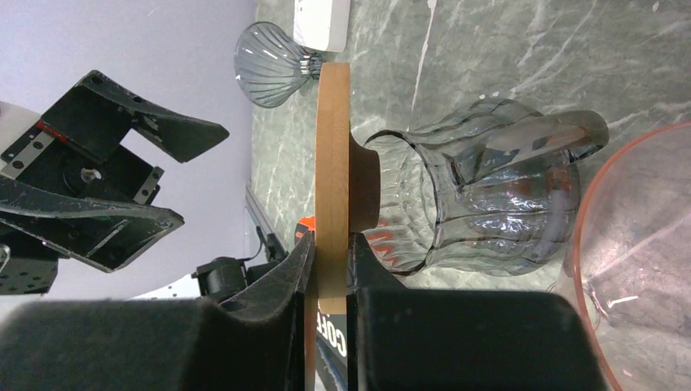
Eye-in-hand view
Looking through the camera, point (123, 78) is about 24.7 inches away.
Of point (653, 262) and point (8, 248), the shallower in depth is point (653, 262).
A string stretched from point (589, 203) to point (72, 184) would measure 13.6 inches.
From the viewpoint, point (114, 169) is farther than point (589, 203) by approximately 4.6 inches.
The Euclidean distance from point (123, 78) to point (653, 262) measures 29.9 inches.
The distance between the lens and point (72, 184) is 10.5 inches.
